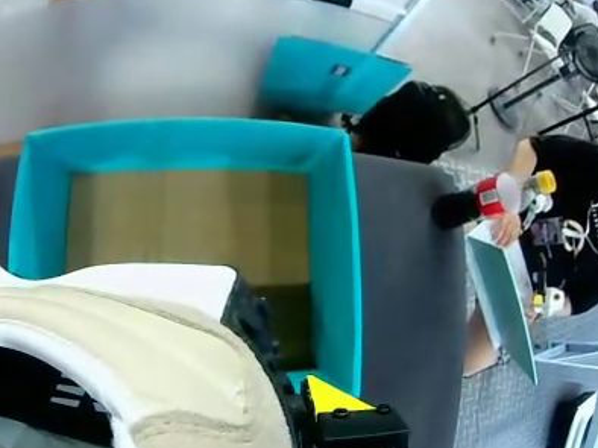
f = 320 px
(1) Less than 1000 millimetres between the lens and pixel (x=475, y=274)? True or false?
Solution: true
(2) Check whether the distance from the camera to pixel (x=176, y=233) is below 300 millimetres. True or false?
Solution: false
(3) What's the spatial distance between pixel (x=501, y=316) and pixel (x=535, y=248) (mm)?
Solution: 335
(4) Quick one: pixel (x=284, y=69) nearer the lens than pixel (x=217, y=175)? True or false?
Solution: false
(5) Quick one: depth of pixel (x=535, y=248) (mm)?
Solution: 849
